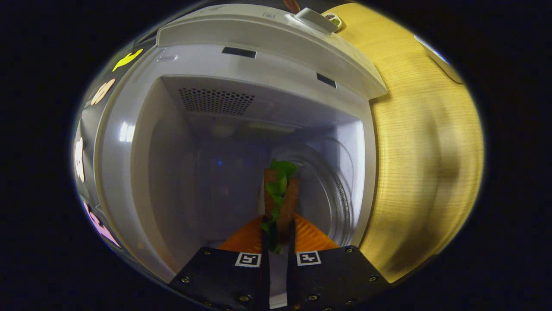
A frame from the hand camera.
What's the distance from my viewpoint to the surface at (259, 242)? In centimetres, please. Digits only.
7.7
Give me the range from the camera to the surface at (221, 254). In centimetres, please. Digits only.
5.6
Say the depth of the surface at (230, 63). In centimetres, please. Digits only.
6.2
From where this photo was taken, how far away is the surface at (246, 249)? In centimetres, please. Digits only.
6.7
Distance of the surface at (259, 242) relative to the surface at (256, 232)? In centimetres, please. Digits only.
1.7
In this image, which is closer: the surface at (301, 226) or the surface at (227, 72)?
surface at (227, 72)
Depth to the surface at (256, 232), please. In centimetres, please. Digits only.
9.3
